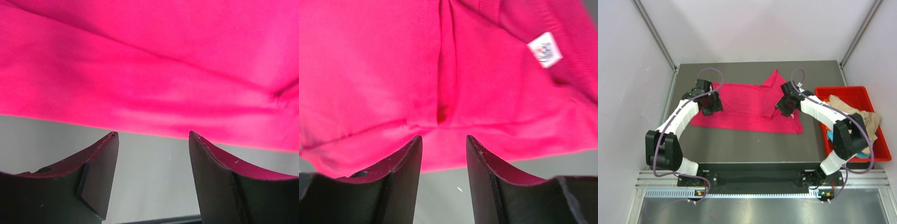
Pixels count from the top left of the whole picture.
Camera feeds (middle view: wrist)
fingers to the white label at column 545, row 49 how far
My estimate: 4.5 inches.
